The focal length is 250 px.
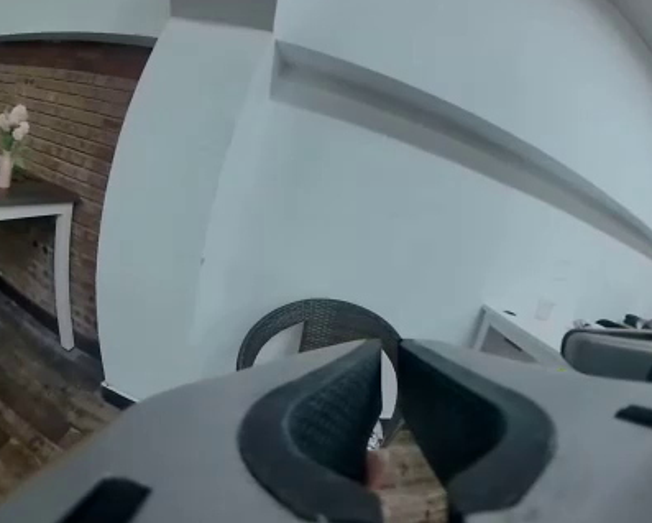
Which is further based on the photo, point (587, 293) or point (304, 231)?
point (587, 293)

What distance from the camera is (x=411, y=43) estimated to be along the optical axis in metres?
0.60

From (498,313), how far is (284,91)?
126.6cm

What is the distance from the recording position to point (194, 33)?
57.6 cm

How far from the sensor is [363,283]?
96.2 centimetres

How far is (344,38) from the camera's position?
1.982ft

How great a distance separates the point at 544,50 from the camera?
0.56m

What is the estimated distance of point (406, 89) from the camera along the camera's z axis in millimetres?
680

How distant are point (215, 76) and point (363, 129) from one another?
532mm

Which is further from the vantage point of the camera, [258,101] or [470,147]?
[470,147]

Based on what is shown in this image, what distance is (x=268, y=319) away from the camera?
0.86 metres

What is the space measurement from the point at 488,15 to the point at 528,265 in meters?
1.18

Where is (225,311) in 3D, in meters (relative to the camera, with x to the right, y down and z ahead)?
(-0.388, 0.198, 0.977)

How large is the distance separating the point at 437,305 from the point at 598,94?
142.9 cm

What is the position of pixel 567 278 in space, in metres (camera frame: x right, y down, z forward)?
(1.333, 0.165, 0.999)

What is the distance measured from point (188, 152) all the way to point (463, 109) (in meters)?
0.91

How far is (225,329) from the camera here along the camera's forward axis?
39.18 inches

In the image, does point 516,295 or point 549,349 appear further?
point 516,295

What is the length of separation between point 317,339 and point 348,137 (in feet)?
2.47

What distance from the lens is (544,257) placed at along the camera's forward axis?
0.96 metres

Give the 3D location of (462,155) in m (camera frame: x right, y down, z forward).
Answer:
(0.551, -0.429, 0.844)
